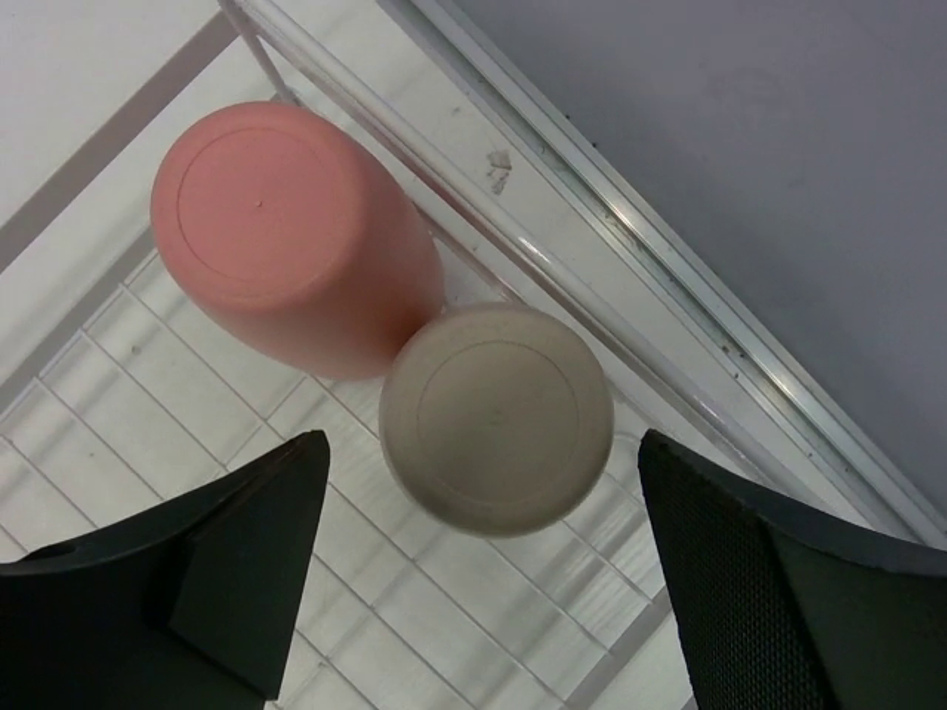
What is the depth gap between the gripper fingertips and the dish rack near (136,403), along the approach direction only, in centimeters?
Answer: 8.5 centimeters more.
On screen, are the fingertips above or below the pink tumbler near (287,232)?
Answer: The fingertips appear below the pink tumbler near (287,232) in the frame.
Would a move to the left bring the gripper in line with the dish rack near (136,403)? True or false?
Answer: True
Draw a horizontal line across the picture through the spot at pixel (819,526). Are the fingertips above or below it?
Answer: The fingertips appear above the spot at pixel (819,526) in the picture.
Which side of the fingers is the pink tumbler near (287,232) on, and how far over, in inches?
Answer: Maybe 1.8 inches left.
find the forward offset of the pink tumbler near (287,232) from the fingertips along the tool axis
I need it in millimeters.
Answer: Close to 30 millimeters.
